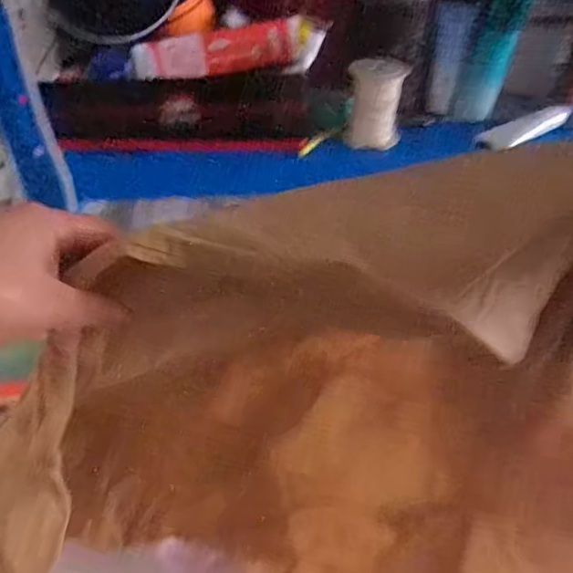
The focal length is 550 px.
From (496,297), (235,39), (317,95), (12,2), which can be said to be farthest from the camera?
(317,95)

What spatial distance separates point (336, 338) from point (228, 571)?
3.144 ft

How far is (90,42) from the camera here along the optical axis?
0.584m

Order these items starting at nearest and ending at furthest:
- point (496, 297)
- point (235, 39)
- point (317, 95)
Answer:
point (496, 297)
point (235, 39)
point (317, 95)

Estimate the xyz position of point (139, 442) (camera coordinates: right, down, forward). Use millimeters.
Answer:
(-167, 178, 626)

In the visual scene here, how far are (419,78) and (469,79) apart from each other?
65mm

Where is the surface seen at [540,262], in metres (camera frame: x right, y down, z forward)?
(0.127, -0.012, 0.274)

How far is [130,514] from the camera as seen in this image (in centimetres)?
63.5

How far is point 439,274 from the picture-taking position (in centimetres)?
27.3

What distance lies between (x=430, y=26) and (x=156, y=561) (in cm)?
119.4

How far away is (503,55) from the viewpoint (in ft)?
2.219

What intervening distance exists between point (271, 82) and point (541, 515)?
0.506 m

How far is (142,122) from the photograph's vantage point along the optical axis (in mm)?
628

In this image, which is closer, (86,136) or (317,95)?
(86,136)

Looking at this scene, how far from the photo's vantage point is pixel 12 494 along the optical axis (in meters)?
0.440

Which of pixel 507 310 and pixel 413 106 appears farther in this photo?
pixel 413 106

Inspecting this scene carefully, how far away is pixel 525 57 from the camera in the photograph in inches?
30.03

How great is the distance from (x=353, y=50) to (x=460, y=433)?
0.474 metres

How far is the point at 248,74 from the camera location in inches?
24.59

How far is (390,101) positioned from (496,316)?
433 millimetres

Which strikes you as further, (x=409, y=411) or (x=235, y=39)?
(x=235, y=39)

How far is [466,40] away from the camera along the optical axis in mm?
665

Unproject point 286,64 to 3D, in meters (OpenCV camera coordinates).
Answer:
(0.001, -0.244, 0.605)
